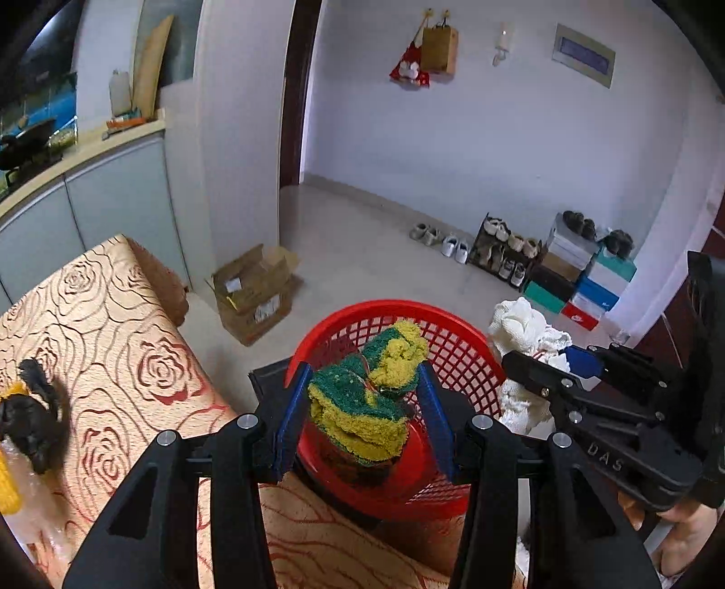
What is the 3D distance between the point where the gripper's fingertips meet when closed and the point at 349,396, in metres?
0.03

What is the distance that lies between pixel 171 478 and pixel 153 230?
1097mm

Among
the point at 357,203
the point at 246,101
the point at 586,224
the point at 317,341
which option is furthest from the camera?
the point at 357,203

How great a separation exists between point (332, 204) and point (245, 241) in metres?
1.14

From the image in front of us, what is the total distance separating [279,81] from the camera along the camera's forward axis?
2.159 feet

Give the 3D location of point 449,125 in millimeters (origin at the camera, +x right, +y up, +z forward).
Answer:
(544, 1093, 1428)

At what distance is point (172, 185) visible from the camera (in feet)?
2.50

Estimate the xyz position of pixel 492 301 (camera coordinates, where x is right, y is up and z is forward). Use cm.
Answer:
(71.2, 0.0, 141.7)

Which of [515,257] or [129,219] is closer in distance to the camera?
[129,219]

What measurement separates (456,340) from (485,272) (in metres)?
1.50

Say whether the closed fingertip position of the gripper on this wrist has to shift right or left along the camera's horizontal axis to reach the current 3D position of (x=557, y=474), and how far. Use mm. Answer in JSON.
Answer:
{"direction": "right", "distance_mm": 50}

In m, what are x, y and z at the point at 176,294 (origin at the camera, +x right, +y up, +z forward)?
(-0.363, 0.013, 0.458)

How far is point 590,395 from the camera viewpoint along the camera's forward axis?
0.315 feet

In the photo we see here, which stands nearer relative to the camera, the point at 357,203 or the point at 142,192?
the point at 142,192

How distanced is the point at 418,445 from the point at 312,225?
5.192ft

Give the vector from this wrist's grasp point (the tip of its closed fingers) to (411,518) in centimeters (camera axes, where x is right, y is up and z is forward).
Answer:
(3.1, -10.1, 0.3)

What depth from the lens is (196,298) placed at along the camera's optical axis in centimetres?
110.9

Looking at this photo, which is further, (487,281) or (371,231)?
(371,231)

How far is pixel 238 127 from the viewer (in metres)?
0.65

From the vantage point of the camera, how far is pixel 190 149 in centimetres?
61.0

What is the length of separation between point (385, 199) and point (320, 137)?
29.49 inches

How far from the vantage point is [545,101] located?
1.02 meters

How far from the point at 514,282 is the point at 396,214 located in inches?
38.06

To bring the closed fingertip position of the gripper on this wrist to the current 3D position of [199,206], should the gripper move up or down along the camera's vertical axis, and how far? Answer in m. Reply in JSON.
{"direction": "up", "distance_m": 0.332}

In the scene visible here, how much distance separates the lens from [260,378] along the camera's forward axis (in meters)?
0.38

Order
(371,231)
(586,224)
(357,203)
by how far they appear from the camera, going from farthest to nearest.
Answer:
(357,203)
(371,231)
(586,224)

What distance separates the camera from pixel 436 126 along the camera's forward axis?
1474 millimetres
